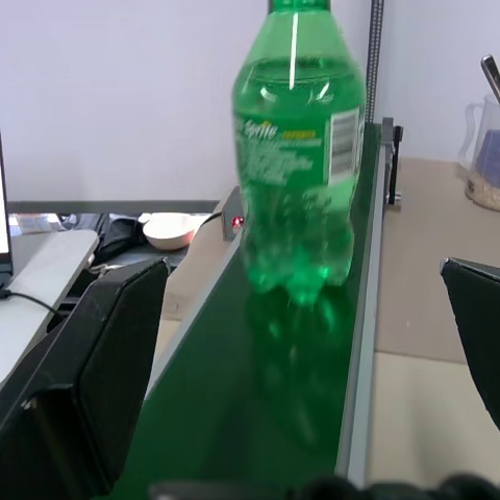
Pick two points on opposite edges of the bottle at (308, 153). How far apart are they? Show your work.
True size ≈ 6.1 cm
Opposite edges: (235, 153), (360, 153)
Size in pixels = 360 - 235 = 125 px
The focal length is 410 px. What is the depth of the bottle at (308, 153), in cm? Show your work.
Depth = focal length × true size / size in pixels = 410 × 6.1 / 125 = 20.0 cm
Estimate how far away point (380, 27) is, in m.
0.513
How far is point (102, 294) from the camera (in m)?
0.075
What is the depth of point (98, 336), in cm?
6.5
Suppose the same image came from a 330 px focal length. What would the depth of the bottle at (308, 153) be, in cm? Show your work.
Depth = focal length × true size / size in pixels = 330 × 6.1 / 125 = 16.1 cm
